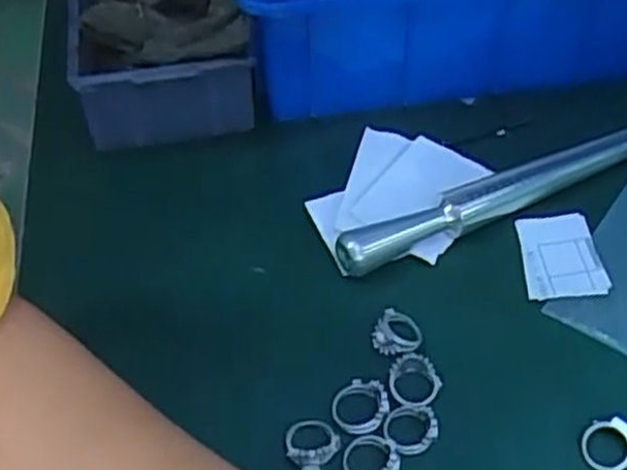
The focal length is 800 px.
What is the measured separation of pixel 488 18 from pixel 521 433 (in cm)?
22.6

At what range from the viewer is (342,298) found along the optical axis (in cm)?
38.7

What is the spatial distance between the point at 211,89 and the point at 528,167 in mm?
177

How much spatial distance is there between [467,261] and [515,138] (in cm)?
10.3

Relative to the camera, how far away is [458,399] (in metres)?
0.341

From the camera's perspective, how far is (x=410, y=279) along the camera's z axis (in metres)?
0.389

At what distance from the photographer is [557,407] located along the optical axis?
13.20 inches

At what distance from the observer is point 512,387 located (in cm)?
34.4

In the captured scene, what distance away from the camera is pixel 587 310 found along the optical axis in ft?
1.198

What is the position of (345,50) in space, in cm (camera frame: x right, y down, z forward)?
(1.9, -11.1, 48.0)

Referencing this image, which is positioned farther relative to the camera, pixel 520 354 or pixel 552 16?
pixel 552 16

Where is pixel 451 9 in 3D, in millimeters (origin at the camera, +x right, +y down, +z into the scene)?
(76, -124, 439)

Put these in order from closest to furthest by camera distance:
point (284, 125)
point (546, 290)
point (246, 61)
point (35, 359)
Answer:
1. point (35, 359)
2. point (546, 290)
3. point (246, 61)
4. point (284, 125)

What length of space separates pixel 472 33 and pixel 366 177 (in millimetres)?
108

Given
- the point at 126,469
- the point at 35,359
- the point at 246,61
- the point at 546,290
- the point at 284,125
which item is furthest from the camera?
the point at 284,125

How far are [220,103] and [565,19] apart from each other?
0.648ft

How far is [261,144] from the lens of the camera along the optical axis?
1.594ft

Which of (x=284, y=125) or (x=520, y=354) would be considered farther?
(x=284, y=125)

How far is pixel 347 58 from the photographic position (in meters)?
0.487

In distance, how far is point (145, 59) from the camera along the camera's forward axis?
0.454 metres

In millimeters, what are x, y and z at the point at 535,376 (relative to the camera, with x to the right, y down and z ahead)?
(98, 62, 348)

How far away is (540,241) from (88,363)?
0.223 meters

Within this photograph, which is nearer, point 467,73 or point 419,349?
point 419,349
